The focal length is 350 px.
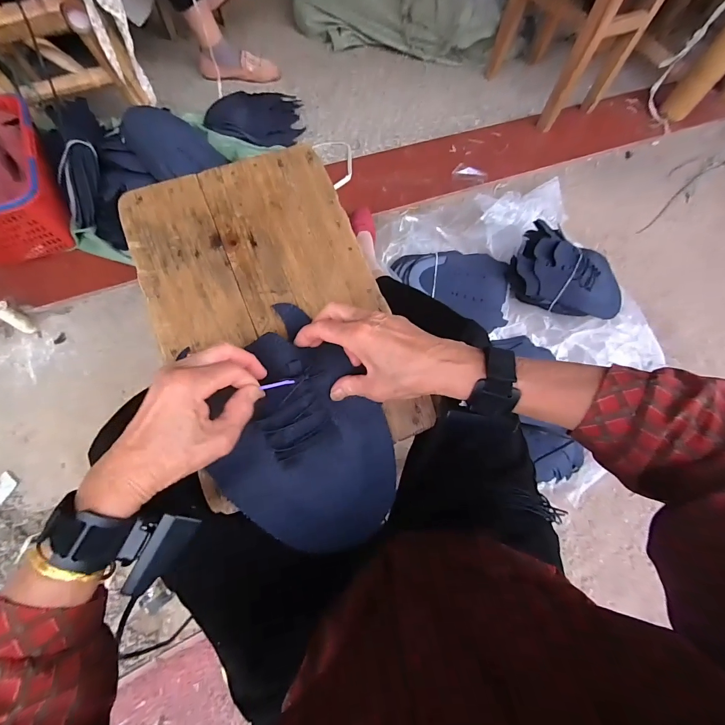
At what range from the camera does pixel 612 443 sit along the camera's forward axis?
0.863 feet

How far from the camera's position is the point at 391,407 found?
1.182 feet

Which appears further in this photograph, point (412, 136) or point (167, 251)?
point (412, 136)

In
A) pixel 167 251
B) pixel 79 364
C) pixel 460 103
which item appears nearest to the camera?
pixel 167 251

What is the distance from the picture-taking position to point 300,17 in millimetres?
1126

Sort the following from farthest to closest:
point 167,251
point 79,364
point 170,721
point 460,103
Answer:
point 460,103, point 79,364, point 170,721, point 167,251

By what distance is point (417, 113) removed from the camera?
105.6 cm

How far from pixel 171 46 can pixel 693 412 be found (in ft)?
5.303

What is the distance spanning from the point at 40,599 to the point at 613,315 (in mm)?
1038

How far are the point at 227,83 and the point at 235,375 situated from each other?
1.258 metres

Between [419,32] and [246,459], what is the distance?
141.1cm

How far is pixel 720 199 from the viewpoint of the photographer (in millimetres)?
923

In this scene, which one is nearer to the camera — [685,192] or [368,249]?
[368,249]

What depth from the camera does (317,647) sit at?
340 millimetres

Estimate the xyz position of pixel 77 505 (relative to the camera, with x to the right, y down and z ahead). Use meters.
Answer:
(-0.200, 0.100, 0.243)

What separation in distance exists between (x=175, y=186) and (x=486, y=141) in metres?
0.958

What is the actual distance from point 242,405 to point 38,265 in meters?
0.901

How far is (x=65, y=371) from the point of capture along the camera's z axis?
74.9 cm

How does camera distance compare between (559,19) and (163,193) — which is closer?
(163,193)

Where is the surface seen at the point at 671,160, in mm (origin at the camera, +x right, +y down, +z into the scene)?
(879, -573, 983)

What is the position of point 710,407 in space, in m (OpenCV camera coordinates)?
(0.236, 0.031, 0.235)

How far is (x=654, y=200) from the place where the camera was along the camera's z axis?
937mm

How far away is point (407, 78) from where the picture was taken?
3.675 feet
